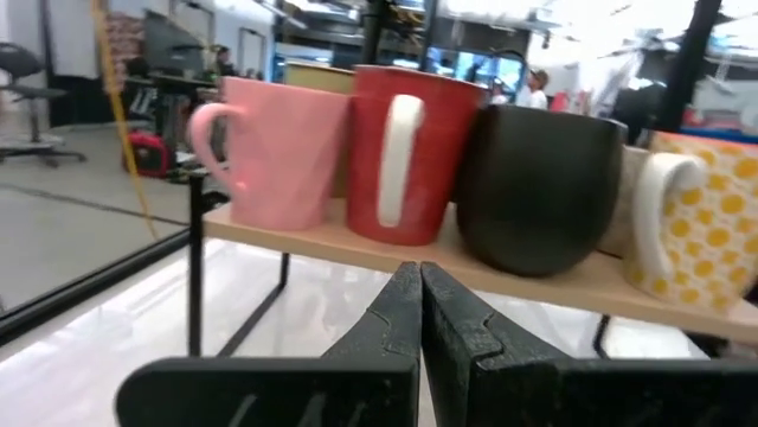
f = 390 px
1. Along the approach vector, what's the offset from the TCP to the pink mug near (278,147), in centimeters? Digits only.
16.5
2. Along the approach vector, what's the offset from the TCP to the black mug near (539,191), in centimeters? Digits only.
13.0
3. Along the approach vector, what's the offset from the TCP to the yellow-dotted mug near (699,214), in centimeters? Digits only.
12.8
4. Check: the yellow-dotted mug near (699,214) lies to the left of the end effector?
No.
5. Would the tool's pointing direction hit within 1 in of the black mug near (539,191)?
No.
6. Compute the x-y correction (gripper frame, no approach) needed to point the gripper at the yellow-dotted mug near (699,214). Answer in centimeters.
right by 18.8, then down by 2.4
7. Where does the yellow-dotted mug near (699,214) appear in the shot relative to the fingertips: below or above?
Above.
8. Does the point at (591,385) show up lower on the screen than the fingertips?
Yes.
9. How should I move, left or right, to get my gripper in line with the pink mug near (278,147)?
left
